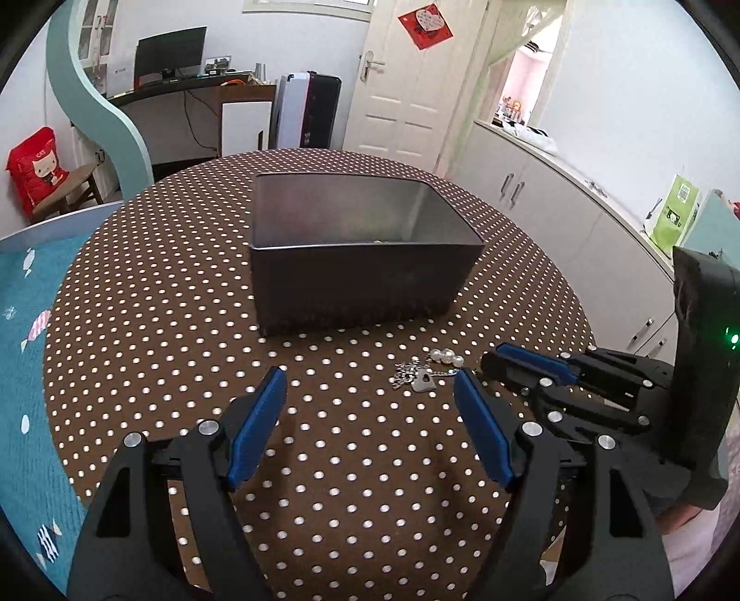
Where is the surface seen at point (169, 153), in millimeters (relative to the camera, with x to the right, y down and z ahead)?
(-1538, -1112, 1568)

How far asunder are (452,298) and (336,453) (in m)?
0.133

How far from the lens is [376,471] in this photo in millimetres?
127

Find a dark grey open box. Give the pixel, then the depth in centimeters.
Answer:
(361, 258), 14.6 centimeters

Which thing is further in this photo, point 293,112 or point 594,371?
point 293,112

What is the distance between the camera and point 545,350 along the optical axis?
0.215 metres

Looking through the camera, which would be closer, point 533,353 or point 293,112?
point 533,353

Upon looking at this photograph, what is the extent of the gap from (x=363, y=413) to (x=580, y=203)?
96.4 cm

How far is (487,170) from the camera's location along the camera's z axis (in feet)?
3.603

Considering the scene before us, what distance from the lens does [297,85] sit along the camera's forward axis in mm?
1220

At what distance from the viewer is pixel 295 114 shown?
1361mm

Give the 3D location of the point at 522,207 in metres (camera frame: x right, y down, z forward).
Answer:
(0.593, -0.350, 0.953)

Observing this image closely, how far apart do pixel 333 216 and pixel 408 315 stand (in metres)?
0.101

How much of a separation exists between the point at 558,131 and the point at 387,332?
1639 millimetres

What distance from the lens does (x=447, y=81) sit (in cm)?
168.6

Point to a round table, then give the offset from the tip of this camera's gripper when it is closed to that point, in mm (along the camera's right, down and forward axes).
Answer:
[138,323], offset (-162, -16, 19)

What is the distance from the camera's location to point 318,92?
1296 millimetres

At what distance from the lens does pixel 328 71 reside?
60.31 inches

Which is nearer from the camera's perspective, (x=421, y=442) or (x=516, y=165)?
(x=421, y=442)
